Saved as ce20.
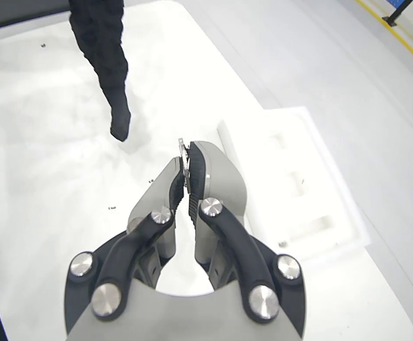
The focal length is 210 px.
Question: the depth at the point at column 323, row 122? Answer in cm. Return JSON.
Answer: {"answer_cm": 135.2}

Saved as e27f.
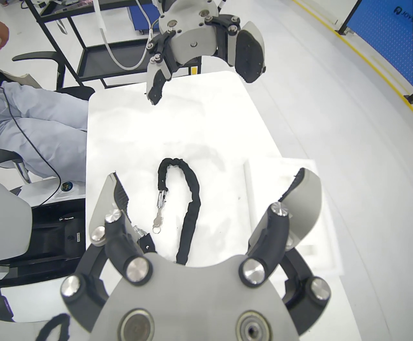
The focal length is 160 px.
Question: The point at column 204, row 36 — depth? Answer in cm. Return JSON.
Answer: {"answer_cm": 17.2}

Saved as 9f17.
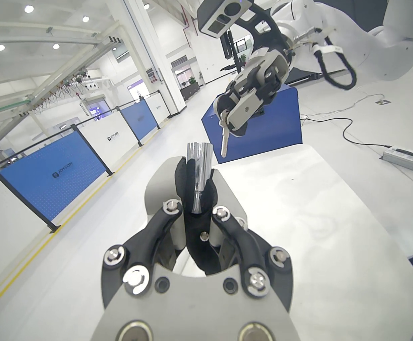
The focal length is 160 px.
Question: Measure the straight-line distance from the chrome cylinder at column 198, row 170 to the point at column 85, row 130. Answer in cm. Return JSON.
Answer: {"answer_cm": 391.7}

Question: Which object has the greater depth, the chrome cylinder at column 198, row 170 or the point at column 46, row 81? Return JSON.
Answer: {"answer": "point at column 46, row 81"}

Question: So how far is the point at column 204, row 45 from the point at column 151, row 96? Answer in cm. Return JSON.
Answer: {"answer_cm": 374.1}

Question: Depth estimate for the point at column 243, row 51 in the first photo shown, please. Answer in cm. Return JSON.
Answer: {"answer_cm": 143.0}

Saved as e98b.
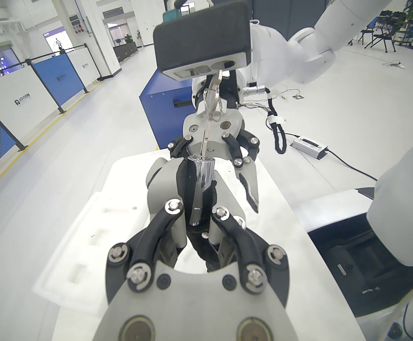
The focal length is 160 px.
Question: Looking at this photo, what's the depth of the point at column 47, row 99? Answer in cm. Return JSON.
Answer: {"answer_cm": 311.0}

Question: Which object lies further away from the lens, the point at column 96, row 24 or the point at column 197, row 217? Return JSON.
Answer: {"answer": "point at column 96, row 24"}

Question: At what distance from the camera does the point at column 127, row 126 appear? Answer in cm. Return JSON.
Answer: {"answer_cm": 235.5}

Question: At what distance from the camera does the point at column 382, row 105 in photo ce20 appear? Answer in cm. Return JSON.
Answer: {"answer_cm": 153.5}

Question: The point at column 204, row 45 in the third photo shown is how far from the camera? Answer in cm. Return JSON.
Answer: {"answer_cm": 697.4}

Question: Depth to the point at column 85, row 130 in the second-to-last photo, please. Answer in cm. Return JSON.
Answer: {"answer_cm": 306.2}

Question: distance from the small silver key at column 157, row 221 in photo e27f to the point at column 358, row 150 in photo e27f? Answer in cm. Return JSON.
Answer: {"answer_cm": 175.8}

